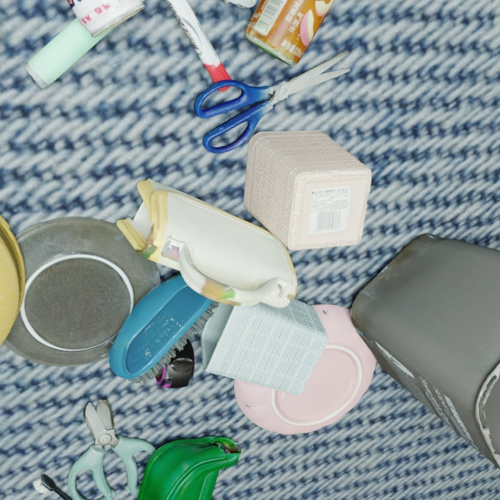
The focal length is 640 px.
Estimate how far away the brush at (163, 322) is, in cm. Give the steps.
Opposite edges: (194, 291), (113, 373)
True span across the line of sight ≈ 11.8 cm
Span in pixels = √((194 − 113)² + (373 − 291)²) = 115 px
Distance from the camera = focal length × true span ÷ span in pixels = 640 × 11.8 ÷ 115 = 65.7 cm
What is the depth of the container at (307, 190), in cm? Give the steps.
Opposite edges: (244, 190), (369, 190)
True span across the line of sight ≈ 12.3 cm
Span in pixels = 369 − 244 = 125 px
Distance from the camera = focal length × true span ÷ span in pixels = 640 × 12.3 ÷ 125 = 63.0 cm
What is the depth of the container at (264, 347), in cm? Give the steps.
Opposite edges: (200, 342), (327, 342)
True span across the line of sight ≈ 13.7 cm
Span in pixels = 327 − 200 = 127 px
Distance from the camera = focal length × true span ÷ span in pixels = 640 × 13.7 ÷ 127 = 69.0 cm
